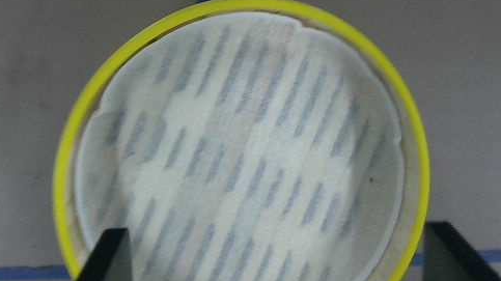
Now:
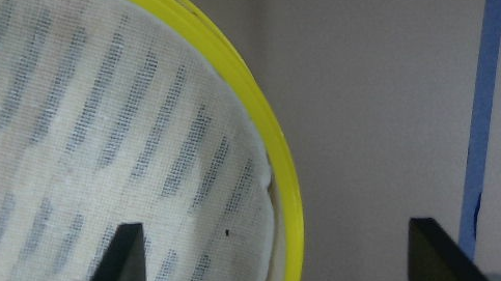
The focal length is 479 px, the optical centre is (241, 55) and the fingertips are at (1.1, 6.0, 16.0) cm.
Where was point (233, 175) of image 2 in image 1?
[374, 141]
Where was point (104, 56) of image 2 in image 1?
[300, 67]
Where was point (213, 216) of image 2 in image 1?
[362, 168]
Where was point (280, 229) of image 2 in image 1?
[409, 171]
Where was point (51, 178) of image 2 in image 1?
[268, 143]
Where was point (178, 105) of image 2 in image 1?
[341, 96]
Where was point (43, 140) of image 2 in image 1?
[263, 119]
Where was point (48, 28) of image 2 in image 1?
[269, 52]
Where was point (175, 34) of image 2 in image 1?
[346, 51]
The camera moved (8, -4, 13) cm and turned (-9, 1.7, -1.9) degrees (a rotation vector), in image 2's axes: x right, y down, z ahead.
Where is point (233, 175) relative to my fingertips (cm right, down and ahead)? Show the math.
Same point in image 1: (374, 141)
Lens distortion: small
Corrected for the turn = (374, 141) rotated by (9, -1.7, 1.9) degrees = (355, 69)
Disparity in x = 355 − 233 = 122 px
Pixels from centre = 355 − 241 = 114 px
Depth = (focal length × move right − pixels from centre × move ahead) / disparity = (479 × 8 − 114 × 13) / 122 = (3832 − 1482) / 122 = 2350 / 122 = 19.3 cm
Right of the camera = (x − centre x) × depth / focal length = (233 − 241) × 19.3 / 479 = -0.3 cm
Down from the camera = (y − centre y) × depth / focal length = (175 − 55) × 19.3 / 479 = 4.8 cm
Offset = (right, down, depth) − fingertips = (-0.3, 4.8, 19.3) − (1.1, 6.0, 16.0) = (-1.4, -1.2, 3.3) cm
Between the fingers? no
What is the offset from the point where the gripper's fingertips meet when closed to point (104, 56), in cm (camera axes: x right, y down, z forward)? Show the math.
Same point in image 1: (300, 67)
Lens distortion: small
Corrected for the turn = (300, 67) rotated by (9, -1.7, 1.9) degrees = (287, -7)
Disparity in x = 287 − 104 = 183 px
Pixels from centre = 287 − 241 = 46 px
Depth = (focal length × move right − pixels from centre × move ahead) / disparity = (479 × 8 − 46 × 13) / 183 = (3832 − 598) / 183 = 3234 / 183 = 17.7 cm
Right of the camera = (x − centre x) × depth / focal length = (104 − 241) × 17.7 / 479 = -5.1 cm
Down from the camera = (y − centre y) × depth / focal length = (56 − 55) × 17.7 / 479 = 0.0 cm
Offset = (right, down, depth) − fingertips = (-5.1, 0.0, 17.7) − (1.1, 6.0, 16.0) = (-6.2, -6.0, 1.7) cm
Between the fingers? no
